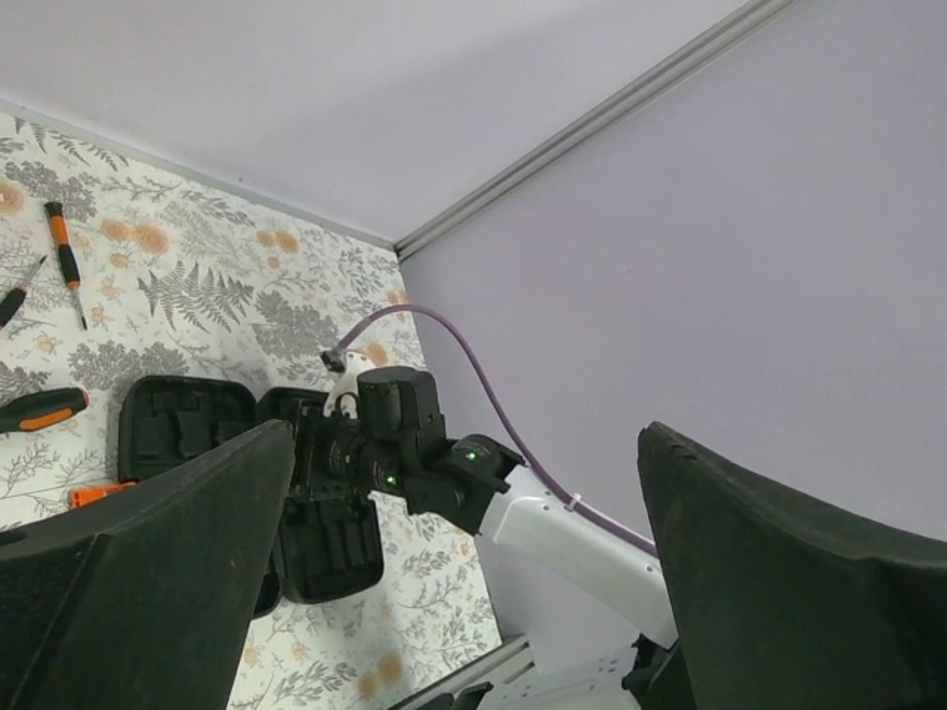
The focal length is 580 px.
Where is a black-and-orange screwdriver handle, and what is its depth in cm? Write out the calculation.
Location: (40, 410)
Edge pixels: (38, 392), (47, 426)
Size in the image = √((47 - 38)² + (426 - 392)²) = 35 px
Actual size ≈ 3.1 cm
Depth = focal length · actual size / size in the image = 580 · 3.1 / 35 = 51.4 cm
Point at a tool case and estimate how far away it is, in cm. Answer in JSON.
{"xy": [327, 558], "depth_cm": 66.8}
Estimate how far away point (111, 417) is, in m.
0.561
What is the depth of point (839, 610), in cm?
6.9
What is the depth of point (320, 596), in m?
0.636
